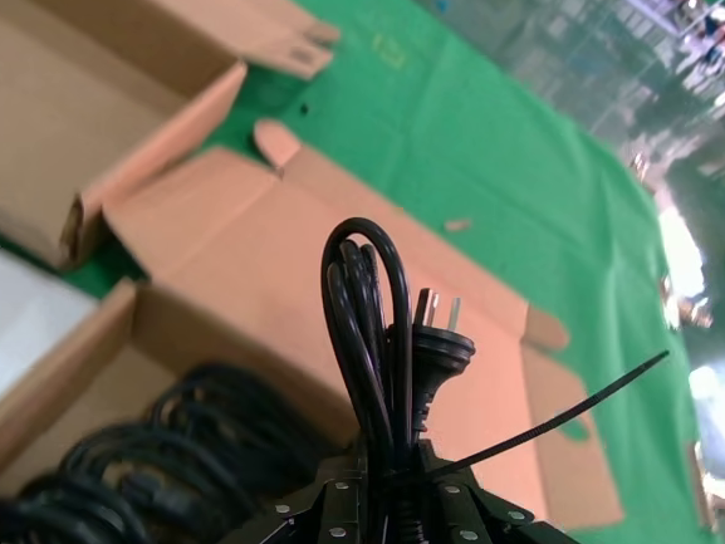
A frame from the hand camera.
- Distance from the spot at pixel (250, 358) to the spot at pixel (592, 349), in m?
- 0.339m.
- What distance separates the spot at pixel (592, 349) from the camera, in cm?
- 45.0cm.
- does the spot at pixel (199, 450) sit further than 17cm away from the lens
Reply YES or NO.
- YES.
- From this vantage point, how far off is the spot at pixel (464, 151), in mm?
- 528mm.
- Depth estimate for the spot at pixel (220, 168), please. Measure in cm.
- 32.8cm.
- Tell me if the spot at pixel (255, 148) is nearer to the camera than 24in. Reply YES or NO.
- YES.
